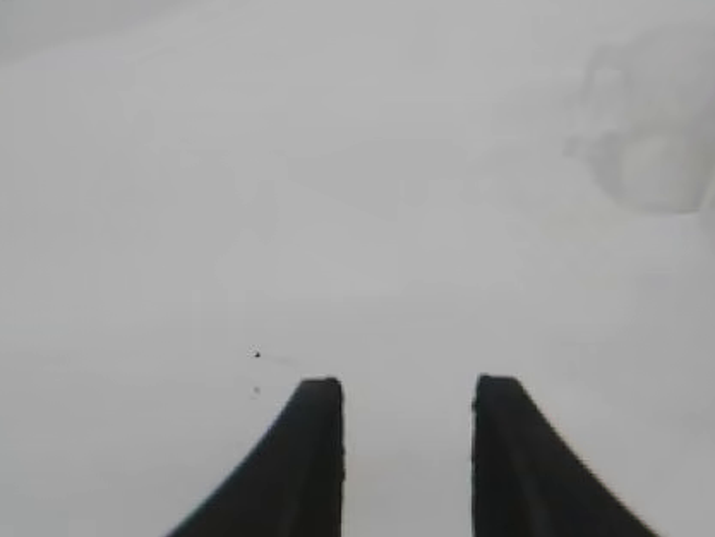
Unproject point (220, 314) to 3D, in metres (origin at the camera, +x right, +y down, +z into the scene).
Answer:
(-0.071, 0.024, 0.465)

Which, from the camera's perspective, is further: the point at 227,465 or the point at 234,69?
the point at 234,69

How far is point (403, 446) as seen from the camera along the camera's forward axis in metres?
0.41

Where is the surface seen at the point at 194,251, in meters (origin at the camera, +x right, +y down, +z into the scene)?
(-0.089, -0.010, 0.492)

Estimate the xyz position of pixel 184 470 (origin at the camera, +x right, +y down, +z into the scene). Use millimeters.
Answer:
(-79, 93, 418)

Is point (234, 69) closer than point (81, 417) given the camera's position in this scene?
No

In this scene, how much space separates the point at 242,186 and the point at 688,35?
0.29 m

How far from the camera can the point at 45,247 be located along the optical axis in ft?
1.67

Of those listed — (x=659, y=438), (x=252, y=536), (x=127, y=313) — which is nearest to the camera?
(x=252, y=536)

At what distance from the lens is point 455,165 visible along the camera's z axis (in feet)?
1.64

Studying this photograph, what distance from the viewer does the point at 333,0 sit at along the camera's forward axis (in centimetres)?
59.8

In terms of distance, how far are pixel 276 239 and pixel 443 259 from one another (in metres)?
0.09

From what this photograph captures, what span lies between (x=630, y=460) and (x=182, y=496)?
0.20m

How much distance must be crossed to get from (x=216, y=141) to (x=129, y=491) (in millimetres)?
217

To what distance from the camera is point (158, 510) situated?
40.9 centimetres

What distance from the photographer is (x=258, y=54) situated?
581 millimetres

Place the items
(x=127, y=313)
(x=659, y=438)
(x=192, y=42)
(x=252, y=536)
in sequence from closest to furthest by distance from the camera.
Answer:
(x=252, y=536) < (x=659, y=438) < (x=127, y=313) < (x=192, y=42)

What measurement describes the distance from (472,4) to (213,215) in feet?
0.74

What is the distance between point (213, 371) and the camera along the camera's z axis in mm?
446

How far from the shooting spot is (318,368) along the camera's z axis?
1.436 feet

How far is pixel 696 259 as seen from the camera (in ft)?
1.45

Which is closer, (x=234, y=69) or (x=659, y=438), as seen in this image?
(x=659, y=438)

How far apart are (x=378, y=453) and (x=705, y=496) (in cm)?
14.2
